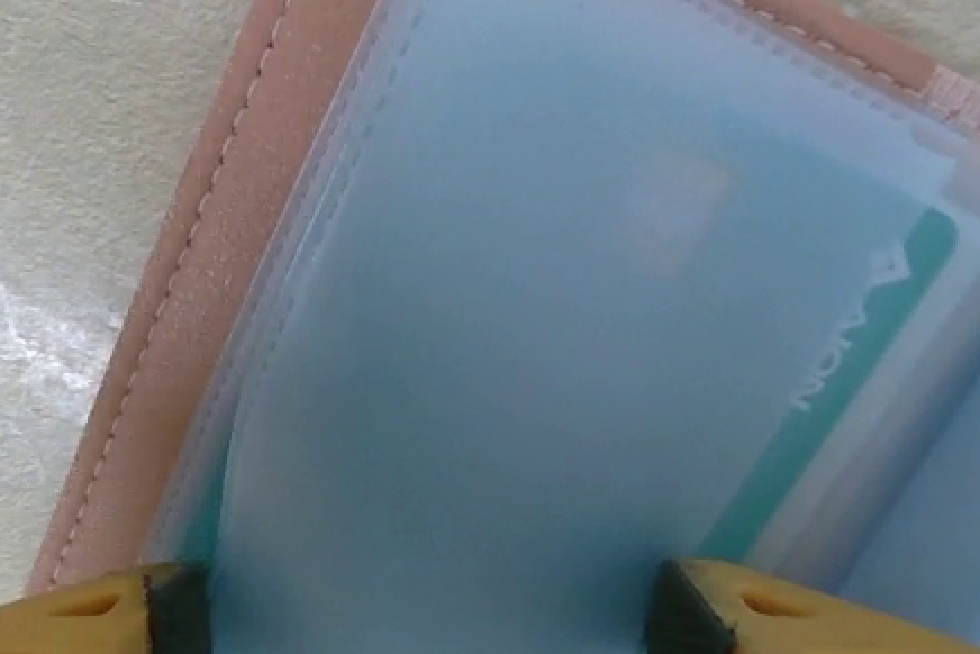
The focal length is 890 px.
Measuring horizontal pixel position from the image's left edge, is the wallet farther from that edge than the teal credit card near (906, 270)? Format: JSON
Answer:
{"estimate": "no"}
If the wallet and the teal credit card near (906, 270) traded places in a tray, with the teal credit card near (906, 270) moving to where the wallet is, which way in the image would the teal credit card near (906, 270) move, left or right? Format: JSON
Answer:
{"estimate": "left"}
